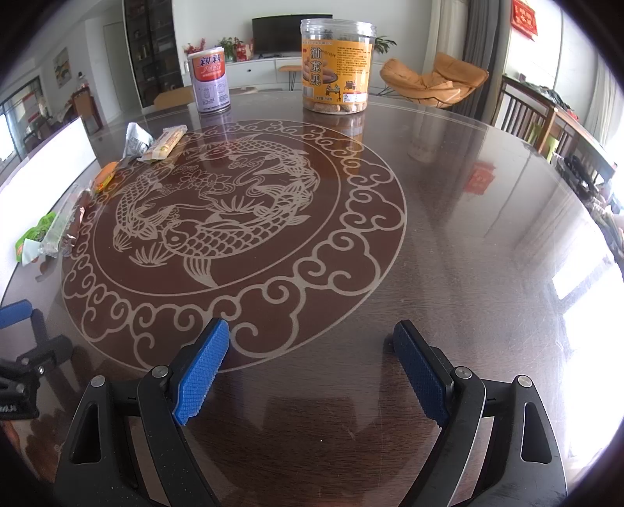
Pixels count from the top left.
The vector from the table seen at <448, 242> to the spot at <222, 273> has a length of 0.163 m.
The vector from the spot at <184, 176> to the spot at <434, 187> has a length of 0.253 m.
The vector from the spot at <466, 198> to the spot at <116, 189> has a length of 0.397 m.
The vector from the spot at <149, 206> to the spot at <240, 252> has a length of 0.122 m.
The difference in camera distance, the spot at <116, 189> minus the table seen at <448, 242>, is 0.057 m.
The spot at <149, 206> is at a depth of 0.191 m.
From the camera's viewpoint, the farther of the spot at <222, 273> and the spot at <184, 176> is the spot at <184, 176>.
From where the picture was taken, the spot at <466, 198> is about 0.197 m away.
